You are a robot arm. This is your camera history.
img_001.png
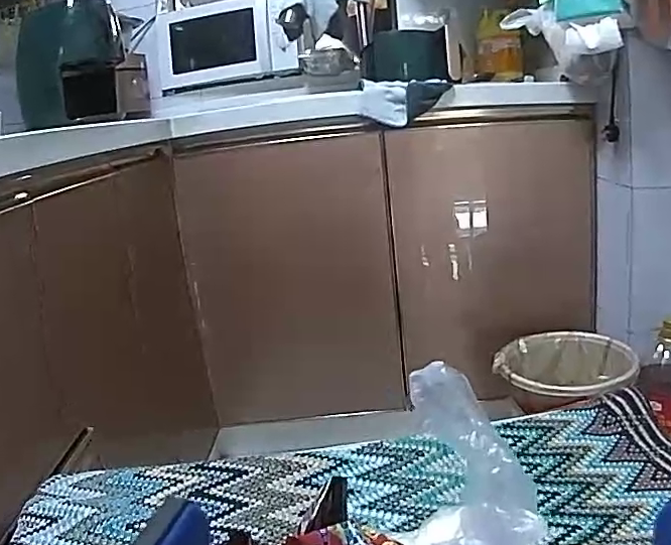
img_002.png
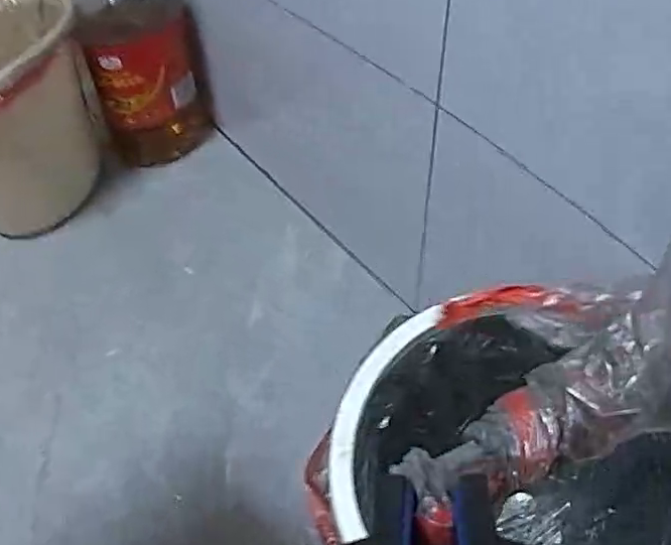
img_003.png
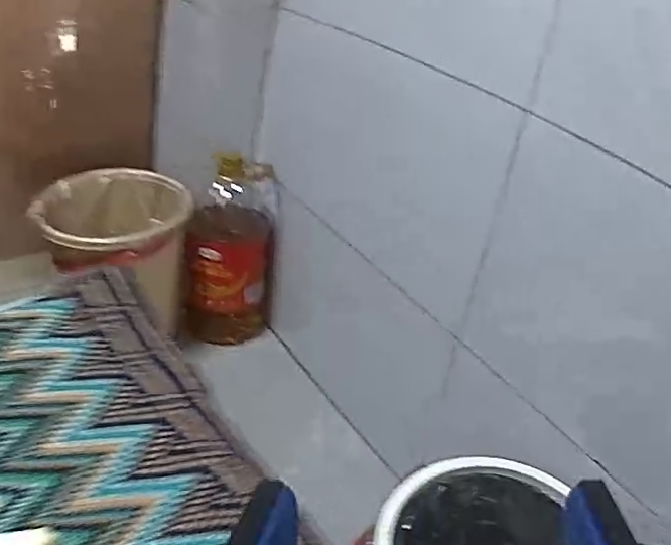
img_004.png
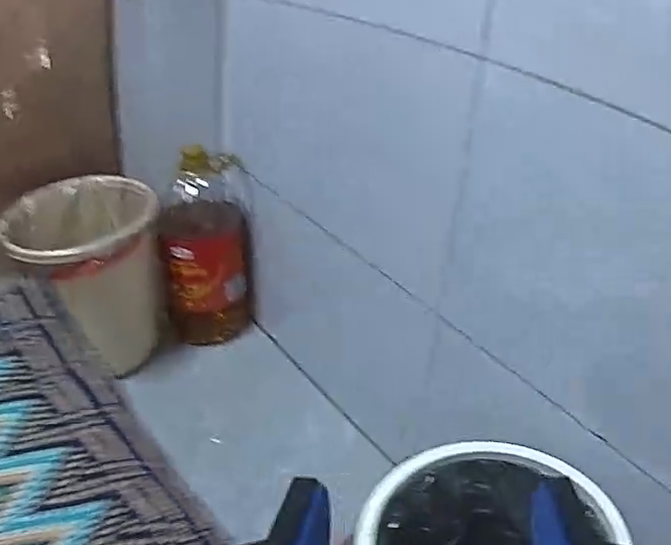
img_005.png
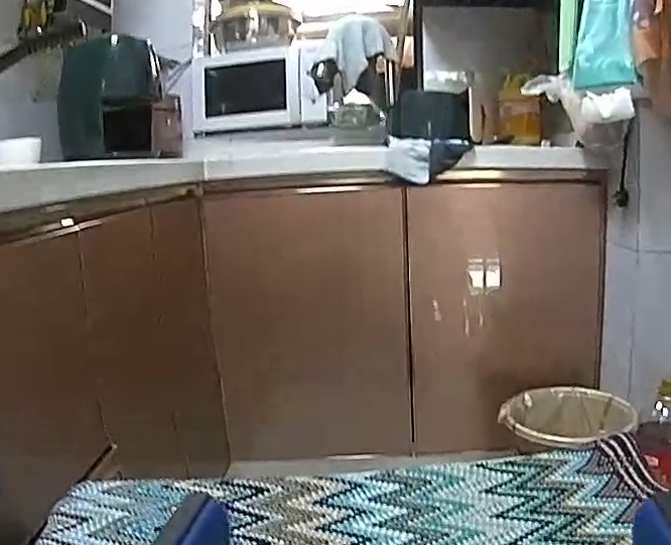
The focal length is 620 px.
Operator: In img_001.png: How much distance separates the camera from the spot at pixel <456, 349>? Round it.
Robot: about 138 cm
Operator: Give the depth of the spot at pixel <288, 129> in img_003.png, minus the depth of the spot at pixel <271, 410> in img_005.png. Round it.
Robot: -40 cm
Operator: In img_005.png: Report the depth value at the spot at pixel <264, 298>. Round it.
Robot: about 140 cm
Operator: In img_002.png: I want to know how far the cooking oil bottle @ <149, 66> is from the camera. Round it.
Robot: about 80 cm
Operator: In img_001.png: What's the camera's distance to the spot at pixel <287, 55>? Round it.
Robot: about 171 cm
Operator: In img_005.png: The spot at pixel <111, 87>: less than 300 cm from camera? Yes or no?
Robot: yes
